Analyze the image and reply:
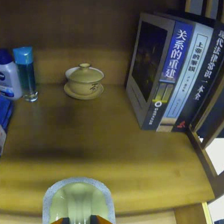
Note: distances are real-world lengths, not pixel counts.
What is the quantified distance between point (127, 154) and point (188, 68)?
204 mm

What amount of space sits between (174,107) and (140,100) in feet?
0.265

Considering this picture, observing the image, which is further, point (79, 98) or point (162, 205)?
point (79, 98)

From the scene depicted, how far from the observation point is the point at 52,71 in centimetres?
47.4

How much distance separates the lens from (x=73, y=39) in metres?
0.424

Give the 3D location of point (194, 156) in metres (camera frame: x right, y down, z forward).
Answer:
(0.170, 0.094, 0.344)

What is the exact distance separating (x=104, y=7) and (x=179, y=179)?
1.444 feet

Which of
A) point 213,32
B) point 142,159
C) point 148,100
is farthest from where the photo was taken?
point 148,100

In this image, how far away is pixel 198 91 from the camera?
1.078 ft

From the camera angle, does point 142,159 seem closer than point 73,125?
Yes

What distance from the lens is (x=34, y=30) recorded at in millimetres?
387

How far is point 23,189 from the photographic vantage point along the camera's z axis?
0.236 meters

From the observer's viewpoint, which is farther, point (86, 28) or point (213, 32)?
point (86, 28)

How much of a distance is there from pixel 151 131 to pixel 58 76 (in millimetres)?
292

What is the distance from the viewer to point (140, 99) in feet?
1.309

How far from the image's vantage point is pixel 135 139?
14.25 inches

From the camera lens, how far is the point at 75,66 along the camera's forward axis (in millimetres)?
476

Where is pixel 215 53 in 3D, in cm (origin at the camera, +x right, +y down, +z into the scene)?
(18.1, -12.3, 27.4)

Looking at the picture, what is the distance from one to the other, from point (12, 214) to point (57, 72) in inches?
16.23

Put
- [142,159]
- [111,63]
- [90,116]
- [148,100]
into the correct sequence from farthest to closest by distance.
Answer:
[111,63]
[90,116]
[148,100]
[142,159]

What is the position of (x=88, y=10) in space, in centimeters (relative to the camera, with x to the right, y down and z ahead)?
(-3.9, -27.8, 37.7)

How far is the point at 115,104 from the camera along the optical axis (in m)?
0.451

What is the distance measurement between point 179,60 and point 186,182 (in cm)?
23.4
